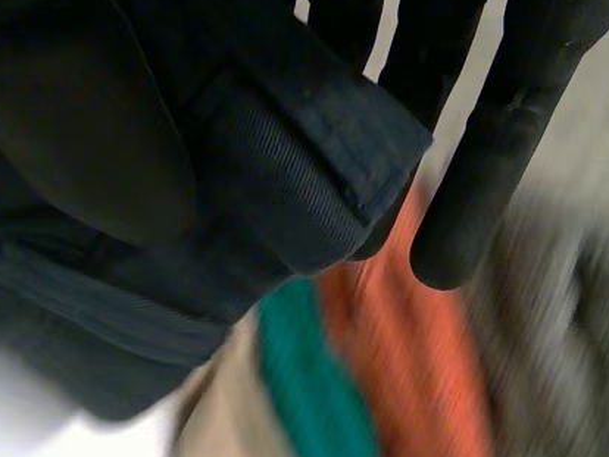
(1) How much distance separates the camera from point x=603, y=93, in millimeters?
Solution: About 588 millimeters.
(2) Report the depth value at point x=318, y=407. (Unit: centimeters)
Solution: About 25.7 centimeters.
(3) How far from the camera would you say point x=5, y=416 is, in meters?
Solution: About 0.189 meters.
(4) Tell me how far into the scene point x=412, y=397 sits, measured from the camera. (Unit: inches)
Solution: About 9.6 inches.
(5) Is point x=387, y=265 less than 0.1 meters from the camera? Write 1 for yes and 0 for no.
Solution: 0
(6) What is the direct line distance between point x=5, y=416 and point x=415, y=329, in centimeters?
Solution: About 15.8 centimeters.
